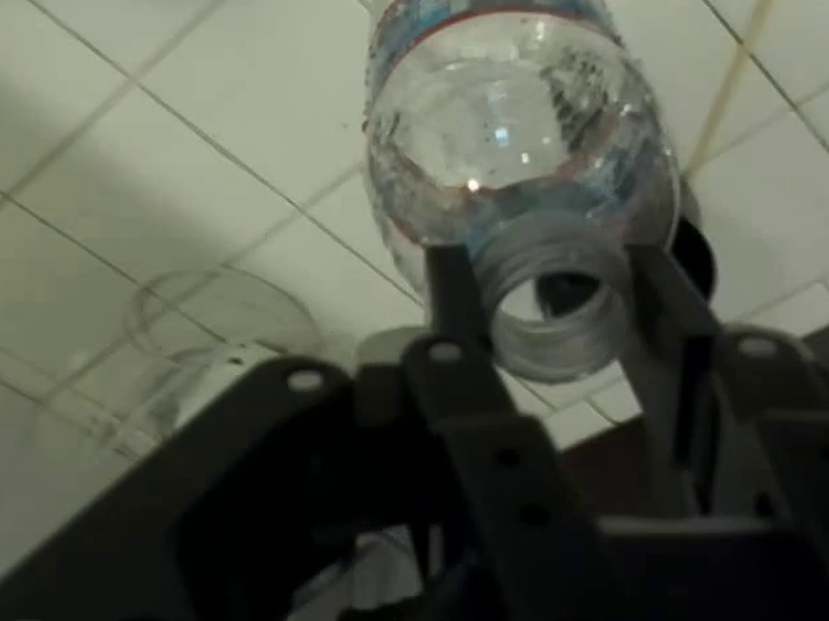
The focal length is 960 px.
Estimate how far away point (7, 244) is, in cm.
53.8
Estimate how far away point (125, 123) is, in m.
0.482
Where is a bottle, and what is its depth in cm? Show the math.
Location: (499, 107)
Edges: (373, 203), (636, 62)
Apparent span = √((636 - 373)² + (203 - 62)²) = 298 px
Real span ≈ 6.1 cm
Depth = focal length × real span / apparent span = 960 × 6.1 / 298 = 19.7 cm
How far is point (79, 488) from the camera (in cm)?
61.3
